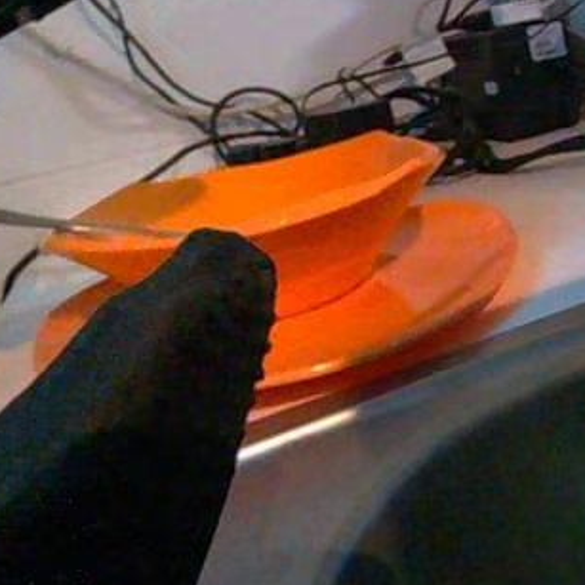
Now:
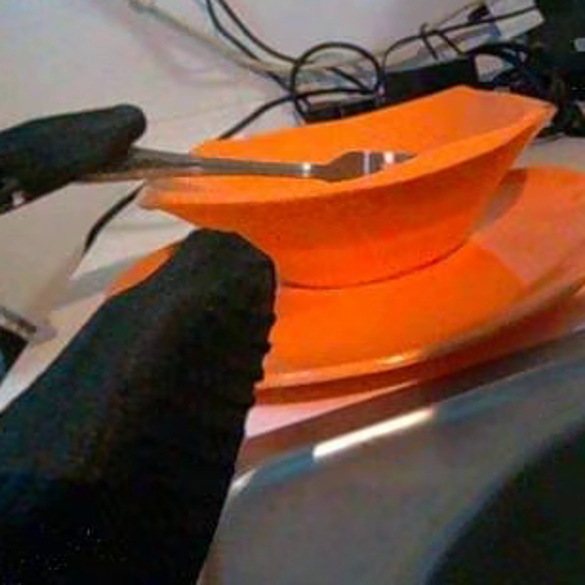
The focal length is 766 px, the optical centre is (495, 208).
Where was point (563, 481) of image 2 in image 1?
[470, 465]
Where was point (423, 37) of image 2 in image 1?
[342, 81]
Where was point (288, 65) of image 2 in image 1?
[208, 109]
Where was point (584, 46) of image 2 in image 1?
[493, 89]
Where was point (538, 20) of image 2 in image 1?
[450, 65]
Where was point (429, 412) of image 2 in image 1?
[349, 414]
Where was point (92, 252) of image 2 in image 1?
[11, 295]
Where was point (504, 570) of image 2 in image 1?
[419, 542]
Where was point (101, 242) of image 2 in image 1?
[20, 286]
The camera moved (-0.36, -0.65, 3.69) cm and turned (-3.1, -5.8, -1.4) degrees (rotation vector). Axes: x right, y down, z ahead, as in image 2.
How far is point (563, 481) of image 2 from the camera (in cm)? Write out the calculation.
Match in image 1: (470, 465)
Lens distortion: small
Corrected for the turn = (470, 465) rotated by (3.1, 5.8, 1.4) degrees = (542, 420)
Shift in y = 420 - 481 = -61 px
Pixels from centre = 420 - 208 = 212 px
Depth = (focal length * move down - pixels from centre * move ahead) / shift = (766 * (-0.65) - 212 * 3.69) / (-61) = (-497.9 - 782.28) / (-61) = -1280.18 / (-61) = 21.0 cm
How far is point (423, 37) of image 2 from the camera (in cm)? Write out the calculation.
Match in image 1: (342, 81)
Lens distortion: small
Corrected for the turn = (342, 81) rotated by (3.1, 5.8, 1.4) degrees = (424, 37)
Shift in x = 424 - 423 = 1 px, too small to triangulate
Estimated depth ~ 79.0 cm
